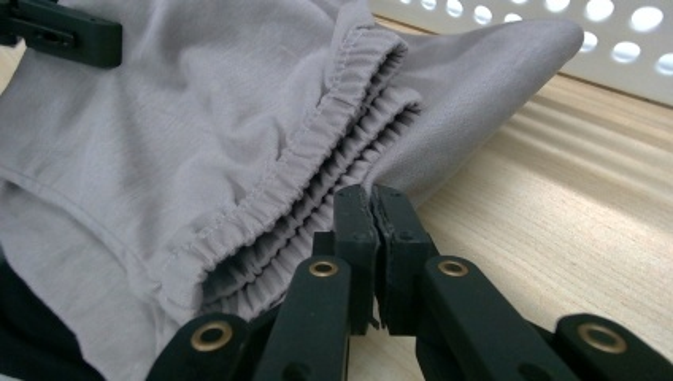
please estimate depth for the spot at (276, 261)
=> 128 mm
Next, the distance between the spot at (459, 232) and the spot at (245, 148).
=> 109 mm
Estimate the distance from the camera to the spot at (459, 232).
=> 145 mm
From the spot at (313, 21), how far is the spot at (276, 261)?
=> 130 mm
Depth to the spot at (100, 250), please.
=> 172 mm
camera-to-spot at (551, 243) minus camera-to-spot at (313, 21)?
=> -50 mm
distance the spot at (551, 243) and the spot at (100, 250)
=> 206 mm
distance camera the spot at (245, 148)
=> 174 mm
